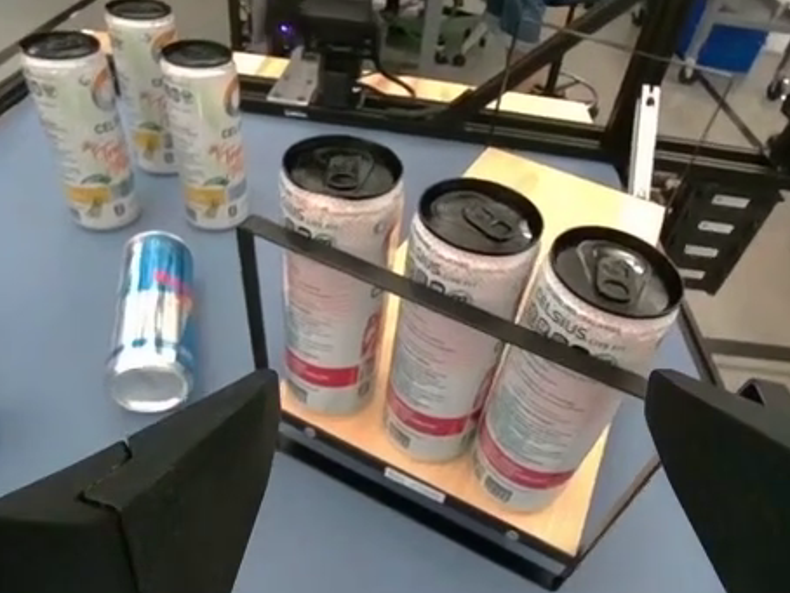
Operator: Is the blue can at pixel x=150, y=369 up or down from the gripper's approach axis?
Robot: Down
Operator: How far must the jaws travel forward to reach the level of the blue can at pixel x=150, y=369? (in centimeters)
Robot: Approx. 21.2 centimeters
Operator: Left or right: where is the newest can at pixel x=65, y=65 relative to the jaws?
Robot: Left
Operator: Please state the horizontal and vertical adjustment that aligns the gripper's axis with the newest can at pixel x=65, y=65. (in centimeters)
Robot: Left: 25.7 centimeters, up: 7.6 centimeters
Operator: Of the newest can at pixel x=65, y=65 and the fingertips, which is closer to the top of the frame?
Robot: The newest can at pixel x=65, y=65
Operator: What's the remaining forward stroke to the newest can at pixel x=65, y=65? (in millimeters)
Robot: Approx. 328 millimeters
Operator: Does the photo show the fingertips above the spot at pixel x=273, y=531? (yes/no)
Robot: Yes
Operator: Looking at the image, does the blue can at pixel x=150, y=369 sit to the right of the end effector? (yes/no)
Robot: No
